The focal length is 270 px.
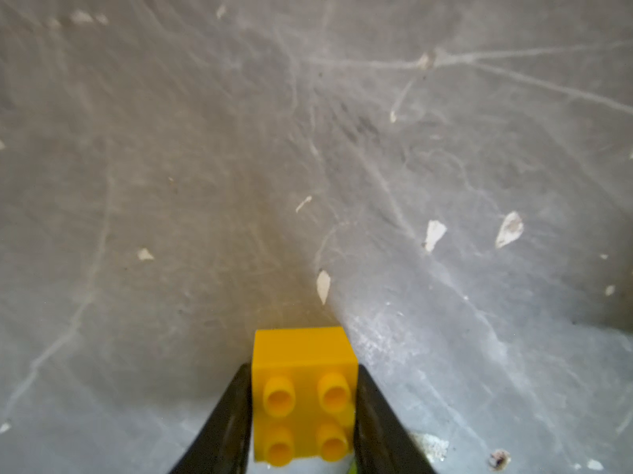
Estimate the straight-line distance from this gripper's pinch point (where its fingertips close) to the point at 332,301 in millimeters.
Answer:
29

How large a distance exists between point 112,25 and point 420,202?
0.349 feet

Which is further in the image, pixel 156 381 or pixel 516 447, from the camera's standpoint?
pixel 516 447

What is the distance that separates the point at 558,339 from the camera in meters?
0.117

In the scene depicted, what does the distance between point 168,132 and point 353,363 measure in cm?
8.7

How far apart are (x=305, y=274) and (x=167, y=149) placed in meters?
0.058

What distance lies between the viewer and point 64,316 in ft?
0.267

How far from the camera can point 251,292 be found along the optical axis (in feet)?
0.298

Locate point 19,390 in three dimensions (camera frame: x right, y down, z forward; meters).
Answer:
(-0.101, 0.049, 0.084)

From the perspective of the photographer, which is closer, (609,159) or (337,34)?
(337,34)

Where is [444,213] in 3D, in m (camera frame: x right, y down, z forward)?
(0.045, -0.008, 0.097)

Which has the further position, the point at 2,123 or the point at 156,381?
the point at 156,381

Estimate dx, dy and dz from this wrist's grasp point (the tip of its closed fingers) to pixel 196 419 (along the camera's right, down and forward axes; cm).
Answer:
(-3.8, 1.5, 0.1)

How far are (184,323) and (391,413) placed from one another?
69 millimetres

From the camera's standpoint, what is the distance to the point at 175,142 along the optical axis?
0.077m

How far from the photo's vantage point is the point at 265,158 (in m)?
0.083

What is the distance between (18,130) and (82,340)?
0.208 ft

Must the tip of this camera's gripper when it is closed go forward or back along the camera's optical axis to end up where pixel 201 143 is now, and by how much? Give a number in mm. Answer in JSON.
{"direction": "back", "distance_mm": 18}

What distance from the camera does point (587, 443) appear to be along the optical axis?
0.433 ft

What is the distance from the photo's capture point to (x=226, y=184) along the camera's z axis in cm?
8.2

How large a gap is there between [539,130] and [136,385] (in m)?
0.164

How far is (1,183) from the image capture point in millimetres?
71

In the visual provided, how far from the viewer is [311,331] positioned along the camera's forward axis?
3.73 inches

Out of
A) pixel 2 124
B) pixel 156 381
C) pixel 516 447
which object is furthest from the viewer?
pixel 516 447

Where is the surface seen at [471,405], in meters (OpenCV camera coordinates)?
(0.064, 0.065, 0.117)

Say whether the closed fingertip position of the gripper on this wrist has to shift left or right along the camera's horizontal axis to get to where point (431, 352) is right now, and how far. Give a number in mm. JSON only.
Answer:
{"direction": "right", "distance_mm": 51}

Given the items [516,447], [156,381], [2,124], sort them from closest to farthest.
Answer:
[2,124], [156,381], [516,447]
